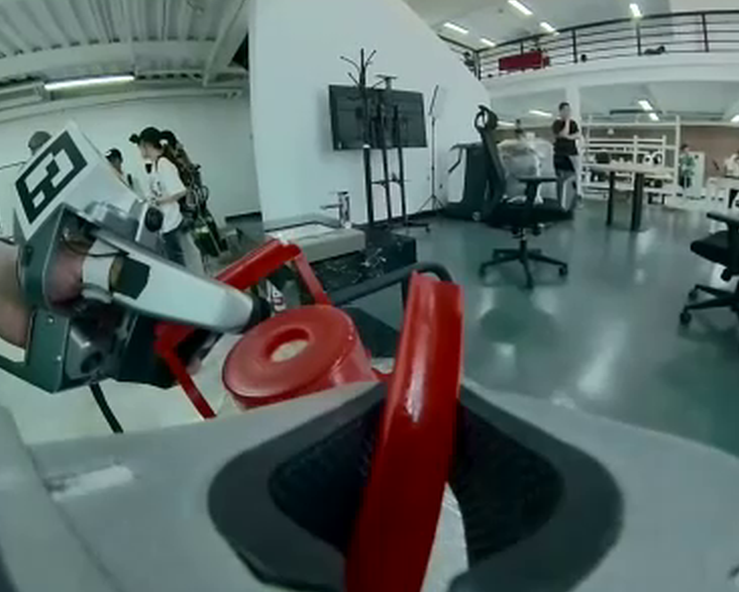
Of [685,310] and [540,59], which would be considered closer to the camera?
[685,310]

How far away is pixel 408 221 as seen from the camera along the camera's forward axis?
12.409ft

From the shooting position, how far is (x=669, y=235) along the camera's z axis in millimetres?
2336

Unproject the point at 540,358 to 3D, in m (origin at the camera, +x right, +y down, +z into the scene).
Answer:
(0.741, 0.304, 1.236)

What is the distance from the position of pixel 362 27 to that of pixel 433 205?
7.783 ft

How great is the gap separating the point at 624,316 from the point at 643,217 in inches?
126.35

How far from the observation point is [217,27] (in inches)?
98.54

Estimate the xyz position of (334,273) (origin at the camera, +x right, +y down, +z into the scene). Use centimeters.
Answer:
(-11.7, -7.1, 101.6)

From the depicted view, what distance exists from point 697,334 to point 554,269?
44.68 inches

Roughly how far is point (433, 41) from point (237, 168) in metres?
3.747

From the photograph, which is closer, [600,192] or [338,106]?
[338,106]

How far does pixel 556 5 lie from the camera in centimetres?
369.4

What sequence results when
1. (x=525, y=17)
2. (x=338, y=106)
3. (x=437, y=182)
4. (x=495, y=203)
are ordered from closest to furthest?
(x=495, y=203) < (x=338, y=106) < (x=437, y=182) < (x=525, y=17)

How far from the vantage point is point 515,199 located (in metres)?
1.896

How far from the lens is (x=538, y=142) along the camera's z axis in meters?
2.665

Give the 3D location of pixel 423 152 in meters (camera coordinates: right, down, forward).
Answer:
(0.632, -1.770, 3.455)

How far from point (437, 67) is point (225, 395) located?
4233mm

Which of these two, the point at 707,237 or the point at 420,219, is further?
the point at 420,219

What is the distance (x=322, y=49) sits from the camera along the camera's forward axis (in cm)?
244.1

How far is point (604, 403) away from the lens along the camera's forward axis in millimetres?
928

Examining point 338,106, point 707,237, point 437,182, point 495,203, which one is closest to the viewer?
point 707,237

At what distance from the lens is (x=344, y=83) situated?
107.19 inches

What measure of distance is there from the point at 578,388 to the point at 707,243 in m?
1.064
